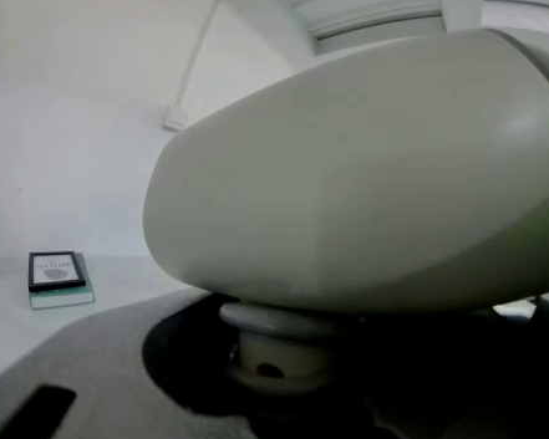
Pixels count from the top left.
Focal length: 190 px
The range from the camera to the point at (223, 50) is 71.7 centimeters.
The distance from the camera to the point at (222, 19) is 63.6 centimeters.
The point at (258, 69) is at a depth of 91.0 centimeters.
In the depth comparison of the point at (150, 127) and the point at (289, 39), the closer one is the point at (150, 127).
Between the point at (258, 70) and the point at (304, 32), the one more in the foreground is the point at (258, 70).
